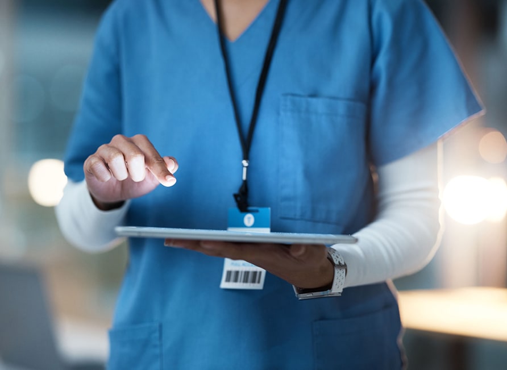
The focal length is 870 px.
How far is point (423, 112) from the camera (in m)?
1.079
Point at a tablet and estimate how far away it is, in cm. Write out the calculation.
Pixel: (232, 236)
Edge pixels: (115, 229), (355, 240)
Apparent size = √((355 - 115)² + (240 - 229)²) = 240 px
True size ≈ 22.3 cm
Depth = focal length × true size / apparent size = 870 × 22.3 / 240 = 80.8 cm
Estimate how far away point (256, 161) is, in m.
1.023
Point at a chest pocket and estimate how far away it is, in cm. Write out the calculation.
Pixel: (321, 158)
Edge pixels: (320, 221), (322, 97)
Apparent size = √((322 - 320)² + (221 - 97)²) = 124 px
True size ≈ 14.6 cm
Depth = focal length × true size / apparent size = 870 × 14.6 / 124 = 102.4 cm
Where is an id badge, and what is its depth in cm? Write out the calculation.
Pixel: (241, 267)
Edge pixels: (239, 289), (252, 207)
Apparent size = √((252 - 239)² + (289 - 207)²) = 83 px
True size ≈ 9.5 cm
Depth = focal length × true size / apparent size = 870 × 9.5 / 83 = 99.6 cm
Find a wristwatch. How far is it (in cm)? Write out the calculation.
Pixel: (333, 286)
Edge pixels: (307, 299), (344, 261)
Apparent size = √((344 - 307)² + (299 - 261)²) = 53 px
True size ≈ 5.6 cm
Depth = focal length × true size / apparent size = 870 × 5.6 / 53 = 91.9 cm
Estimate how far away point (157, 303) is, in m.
1.043
